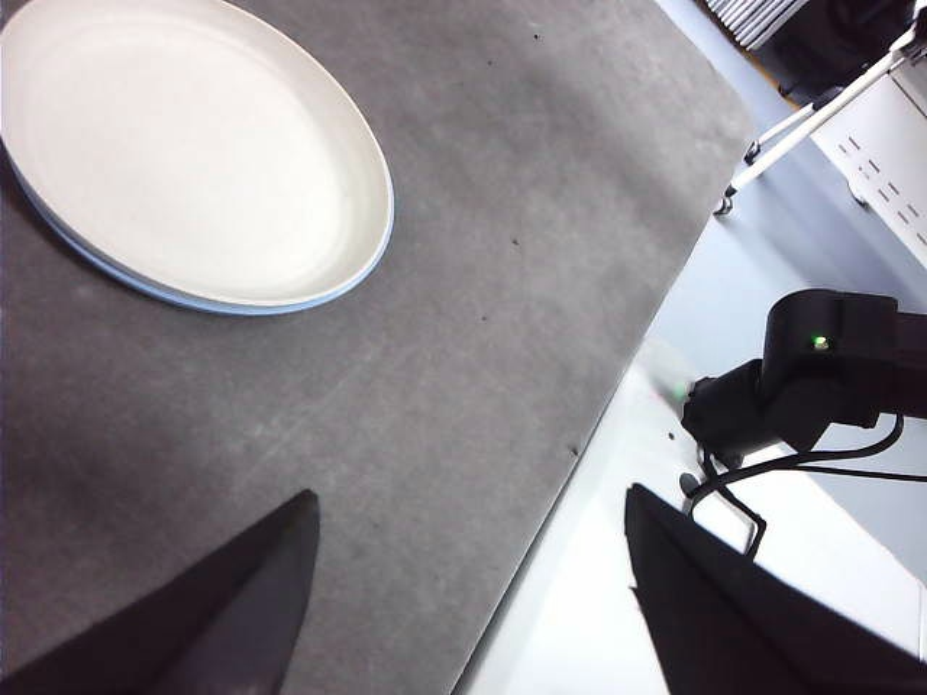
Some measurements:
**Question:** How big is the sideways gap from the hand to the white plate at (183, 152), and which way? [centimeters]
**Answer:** left: 16.0 centimeters

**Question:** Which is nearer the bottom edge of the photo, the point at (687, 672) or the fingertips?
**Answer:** the point at (687, 672)

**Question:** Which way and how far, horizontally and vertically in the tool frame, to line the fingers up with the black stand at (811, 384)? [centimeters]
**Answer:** right: 19.7 centimeters; down: 8.5 centimeters

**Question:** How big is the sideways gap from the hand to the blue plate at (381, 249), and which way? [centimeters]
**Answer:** left: 5.6 centimeters

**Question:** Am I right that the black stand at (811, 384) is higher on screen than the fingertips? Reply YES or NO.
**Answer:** YES

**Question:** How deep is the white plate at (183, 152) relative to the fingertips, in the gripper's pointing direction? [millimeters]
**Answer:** 270 millimeters

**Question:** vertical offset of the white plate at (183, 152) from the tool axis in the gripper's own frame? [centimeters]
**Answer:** up: 4.5 centimeters

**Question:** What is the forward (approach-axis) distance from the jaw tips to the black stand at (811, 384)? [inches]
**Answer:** 9.9 inches

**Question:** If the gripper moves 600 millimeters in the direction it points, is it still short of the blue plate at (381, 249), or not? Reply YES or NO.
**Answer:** NO

